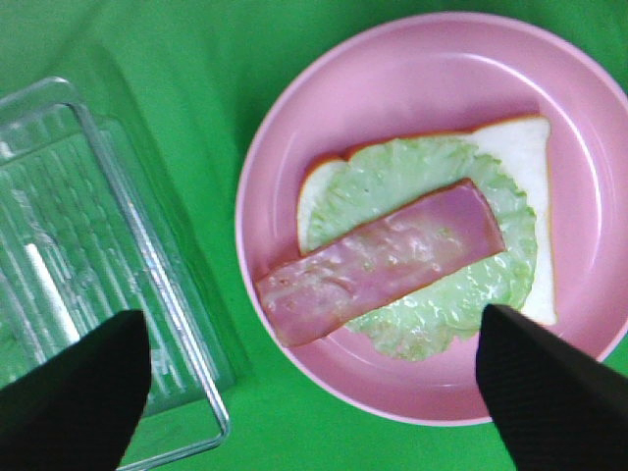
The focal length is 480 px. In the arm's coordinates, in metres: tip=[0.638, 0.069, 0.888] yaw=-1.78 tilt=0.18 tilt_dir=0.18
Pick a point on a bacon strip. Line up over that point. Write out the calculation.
Bacon strip: pixel (395, 254)
Going straight down, the gripper lands at: (324, 225)
Error right in the picture ≈ 0.036 m
Error up in the picture ≈ -0.013 m
Picture right, in the arm's axes = (cos(yaw), sin(yaw)) = (cos(-1.78), sin(-1.78)) = (-0.208, -0.978)
Picture up, in the arm's axes = (-sin(yaw), cos(yaw)) = (0.978, -0.208)
Move = error right * picture right + error up * picture up = 0.036 * (-0.208, -0.978) + (-0.013) * (0.978, -0.208) = (-0.020, -0.033) m
Goal = tip + move = (0.638, 0.069) + (-0.020, -0.033) = (0.618, 0.036) m
Distance to move = sqrt((-0.020)^2 + (-0.033)^2) = 0.039 m
Already lined up (within 0.02 m)? 0.039 >= 0.02, so no
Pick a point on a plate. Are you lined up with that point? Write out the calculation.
Plate: pixel (437, 71)
Going straight down, the gripper lands at: (324, 225)
Error right in the picture ≈ 0.055 m
Error up in the picture ≈ 0.079 m
Picture right, in the arm's axes = (cos(yaw), sin(yaw)) = (cos(-1.78), sin(-1.78)) = (-0.208, -0.978)
Picture up, in the arm's axes = (-sin(yaw), cos(yaw)) = (0.978, -0.208)
Move = error right * picture right + error up * picture up = 0.055 * (-0.208, -0.978) + 0.079 * (0.978, -0.208) = (0.066, -0.070) m
Goal = tip + move = (0.638, 0.069) + (0.066, -0.070) = (0.704, -0.001) m
Distance to move = sqrt(0.066^2 + (-0.070)^2) = 0.096 m
Lined up (within 0.02 m)? 0.096 >= 0.02, so no
